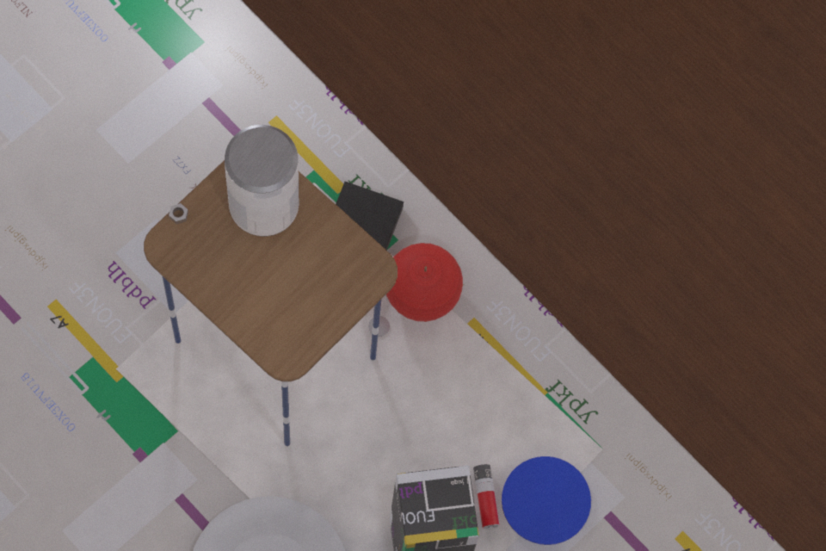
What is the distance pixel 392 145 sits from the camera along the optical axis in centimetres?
324.4

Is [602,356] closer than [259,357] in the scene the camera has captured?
No

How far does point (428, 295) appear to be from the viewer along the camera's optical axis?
7.566 feet

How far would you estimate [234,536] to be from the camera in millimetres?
2278

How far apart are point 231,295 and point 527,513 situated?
0.441 m

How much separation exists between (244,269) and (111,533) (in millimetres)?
378

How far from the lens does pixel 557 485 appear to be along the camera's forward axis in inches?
91.14

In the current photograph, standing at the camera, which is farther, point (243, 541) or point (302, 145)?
point (302, 145)

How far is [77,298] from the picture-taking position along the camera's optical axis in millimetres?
2364

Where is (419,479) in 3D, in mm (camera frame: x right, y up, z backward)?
(6, -194, -2109)

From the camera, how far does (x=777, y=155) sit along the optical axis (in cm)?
326.5

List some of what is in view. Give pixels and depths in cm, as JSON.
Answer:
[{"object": "box", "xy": [434, 510], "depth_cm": 209.9}, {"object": "battery", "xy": [486, 496], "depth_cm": 229.3}]

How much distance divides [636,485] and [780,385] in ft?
2.884

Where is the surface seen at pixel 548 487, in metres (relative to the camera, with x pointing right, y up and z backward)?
(0.142, -0.222, -2.314)

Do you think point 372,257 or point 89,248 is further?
point 89,248

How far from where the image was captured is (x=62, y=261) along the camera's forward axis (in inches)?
93.55

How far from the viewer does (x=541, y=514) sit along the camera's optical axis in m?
2.304

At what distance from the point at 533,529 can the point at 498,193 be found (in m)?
1.005
